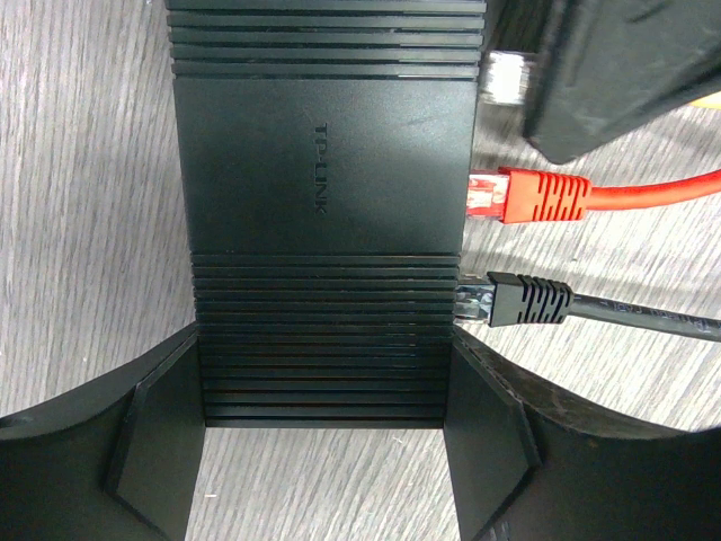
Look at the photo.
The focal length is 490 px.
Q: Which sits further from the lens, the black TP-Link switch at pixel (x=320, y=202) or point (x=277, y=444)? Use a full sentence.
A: Depth comparison of point (x=277, y=444) and the black TP-Link switch at pixel (x=320, y=202): the farther is point (x=277, y=444).
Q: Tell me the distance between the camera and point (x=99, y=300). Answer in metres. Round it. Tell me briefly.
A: The distance from the camera to point (x=99, y=300) is 0.14 m.
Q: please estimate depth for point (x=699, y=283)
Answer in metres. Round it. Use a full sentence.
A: Seen from the camera, point (x=699, y=283) lies at a depth of 0.16 m.
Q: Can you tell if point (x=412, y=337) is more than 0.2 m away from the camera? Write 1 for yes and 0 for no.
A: 0
